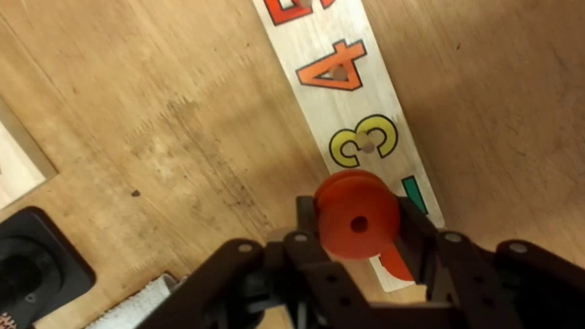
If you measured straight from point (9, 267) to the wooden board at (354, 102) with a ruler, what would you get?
26.1 cm
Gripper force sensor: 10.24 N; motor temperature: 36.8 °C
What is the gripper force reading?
The gripper force reading is 10.24 N.
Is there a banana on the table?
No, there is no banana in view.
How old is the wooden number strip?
I can't tell its age from the photo.
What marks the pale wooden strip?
It has colourful outlined numerals printed along it.
